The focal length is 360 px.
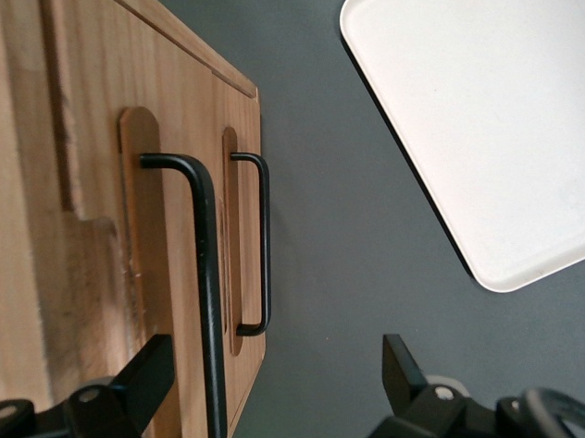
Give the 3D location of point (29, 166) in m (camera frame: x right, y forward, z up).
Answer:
(-0.084, 0.114, 0.017)

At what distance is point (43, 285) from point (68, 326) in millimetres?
20

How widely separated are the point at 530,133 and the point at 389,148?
0.510 feet

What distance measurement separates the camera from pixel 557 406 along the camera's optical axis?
10.2 cm

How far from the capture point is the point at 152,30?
185 mm

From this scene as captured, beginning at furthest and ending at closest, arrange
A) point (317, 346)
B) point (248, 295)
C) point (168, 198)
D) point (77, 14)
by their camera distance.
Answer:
point (317, 346) → point (248, 295) → point (168, 198) → point (77, 14)

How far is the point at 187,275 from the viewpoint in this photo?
217mm

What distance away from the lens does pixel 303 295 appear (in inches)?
18.35

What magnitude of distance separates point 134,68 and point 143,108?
19mm

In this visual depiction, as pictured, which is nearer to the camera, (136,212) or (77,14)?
(77,14)

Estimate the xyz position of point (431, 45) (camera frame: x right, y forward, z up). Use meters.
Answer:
(0.155, 0.391, 0.193)

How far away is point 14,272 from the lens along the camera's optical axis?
117 mm

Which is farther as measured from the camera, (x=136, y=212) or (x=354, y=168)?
(x=354, y=168)

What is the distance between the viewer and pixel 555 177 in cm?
39.7

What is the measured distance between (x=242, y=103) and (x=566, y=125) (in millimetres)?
353

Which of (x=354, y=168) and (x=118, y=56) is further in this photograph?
(x=354, y=168)

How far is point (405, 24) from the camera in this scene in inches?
15.41

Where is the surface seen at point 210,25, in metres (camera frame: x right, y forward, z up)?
(-0.098, 0.424, 0.232)

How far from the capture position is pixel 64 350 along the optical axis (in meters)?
0.13

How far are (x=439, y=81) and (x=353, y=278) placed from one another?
253mm

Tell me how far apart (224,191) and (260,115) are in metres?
0.17

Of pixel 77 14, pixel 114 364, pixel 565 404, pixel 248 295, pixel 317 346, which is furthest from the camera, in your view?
pixel 317 346

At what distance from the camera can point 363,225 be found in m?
0.44
